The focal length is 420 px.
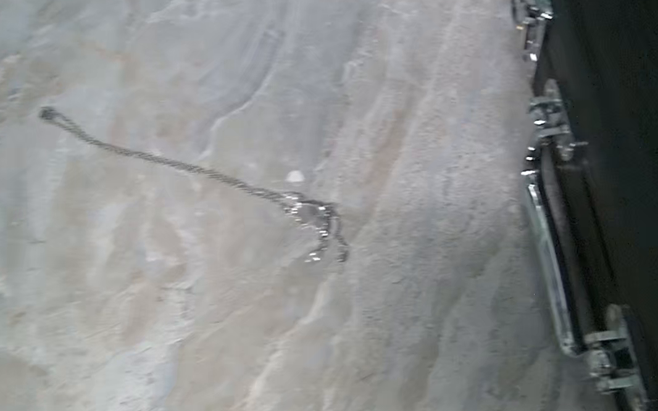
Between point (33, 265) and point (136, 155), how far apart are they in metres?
0.074

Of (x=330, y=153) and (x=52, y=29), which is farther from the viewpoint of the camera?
(x=52, y=29)

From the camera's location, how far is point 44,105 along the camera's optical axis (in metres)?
0.301

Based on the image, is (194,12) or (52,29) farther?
(52,29)

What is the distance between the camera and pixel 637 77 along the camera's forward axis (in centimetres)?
14.3

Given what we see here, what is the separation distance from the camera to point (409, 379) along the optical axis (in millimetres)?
178

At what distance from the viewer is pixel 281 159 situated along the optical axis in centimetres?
24.4

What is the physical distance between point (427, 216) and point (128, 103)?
19.3 cm

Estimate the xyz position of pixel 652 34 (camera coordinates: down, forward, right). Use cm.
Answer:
(-6.3, 14.9, 12.7)

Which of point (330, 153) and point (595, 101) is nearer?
point (595, 101)

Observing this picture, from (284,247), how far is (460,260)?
0.295 ft

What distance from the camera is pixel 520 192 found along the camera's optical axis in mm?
201

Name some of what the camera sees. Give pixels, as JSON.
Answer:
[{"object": "thin silver necklace", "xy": [312, 213]}]

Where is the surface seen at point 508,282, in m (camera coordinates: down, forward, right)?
(0.034, 0.184, 0.086)

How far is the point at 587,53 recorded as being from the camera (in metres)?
0.152

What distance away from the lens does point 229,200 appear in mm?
241

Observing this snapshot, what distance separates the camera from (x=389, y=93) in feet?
0.808

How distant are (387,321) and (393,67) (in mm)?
141
